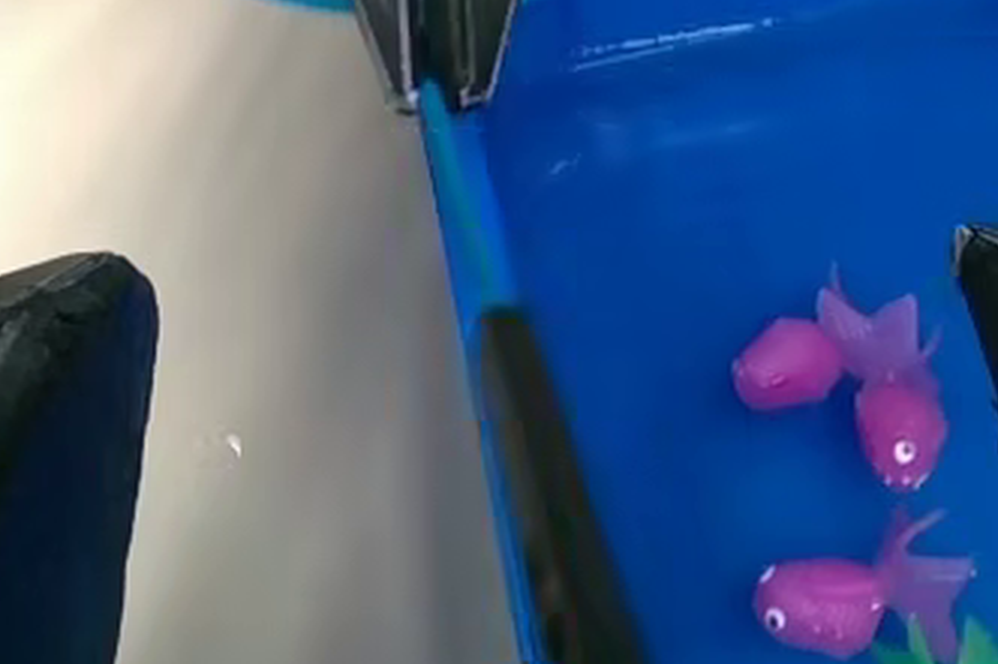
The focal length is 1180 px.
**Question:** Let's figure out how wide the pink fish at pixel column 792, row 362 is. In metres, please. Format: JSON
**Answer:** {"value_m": 0.022}

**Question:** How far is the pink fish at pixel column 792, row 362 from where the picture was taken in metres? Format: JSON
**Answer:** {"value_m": 0.245}

